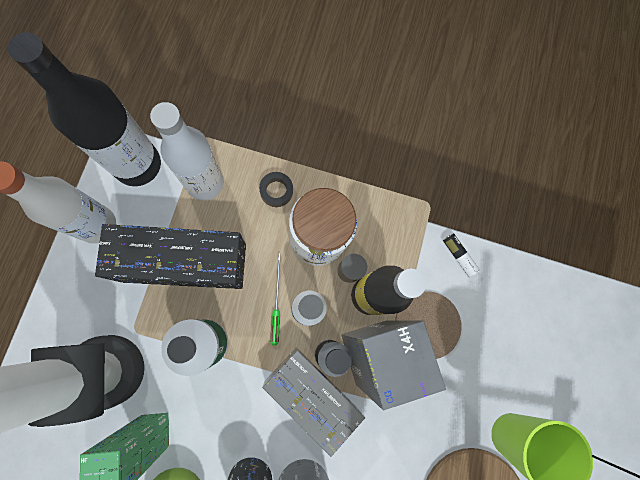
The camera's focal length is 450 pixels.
**Question:** If you measured from the camera, how much farther would the coaster at (436, 320) be than the jar at (321, 226)? Give it in cm.
**Answer:** 12.0

**Question:** From where the camera is, is the spot at pixel (301, 408) the more distant one compared to the box at (394, 362)?
**Answer:** Yes

**Question:** Which is the closer of the two, the cup at (545, 449) or the spot at pixel (125, 153)?
**Answer:** cup at (545, 449)

**Question:** How far back from the spot at pixel (392, 365) is the spot at pixel (487, 190) along the optical axis? Give it in cm.
**Answer:** 96.7

**Question:** So how far is the coaster at (436, 320) from the box at (394, 362)? Give it in cm.
**Answer:** 22.4

**Question:** the spot at pixel (461, 98) or the spot at pixel (253, 196) nearer to camera
**Answer:** spot at pixel (253, 196)

